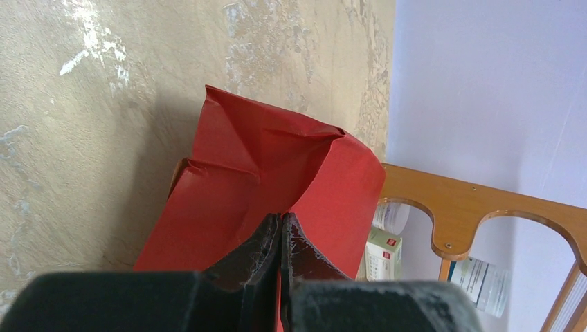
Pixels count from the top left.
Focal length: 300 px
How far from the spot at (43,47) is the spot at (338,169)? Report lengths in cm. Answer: 16.6
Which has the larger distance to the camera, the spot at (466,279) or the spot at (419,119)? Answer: spot at (419,119)
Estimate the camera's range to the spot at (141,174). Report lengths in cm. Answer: 19.8
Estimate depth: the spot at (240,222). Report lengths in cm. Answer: 16.6
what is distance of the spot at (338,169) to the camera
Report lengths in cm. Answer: 18.2
